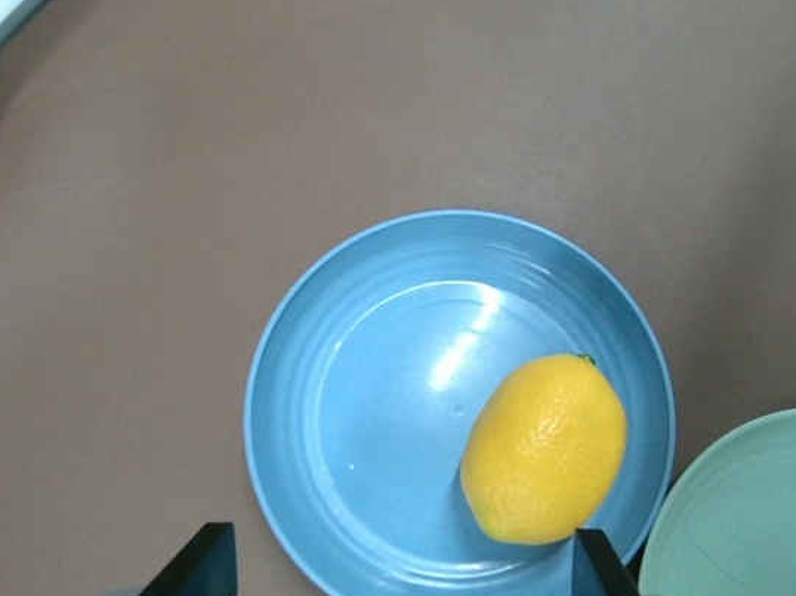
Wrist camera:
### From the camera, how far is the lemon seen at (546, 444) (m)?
0.219 m

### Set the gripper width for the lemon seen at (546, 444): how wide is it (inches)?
2.3 in

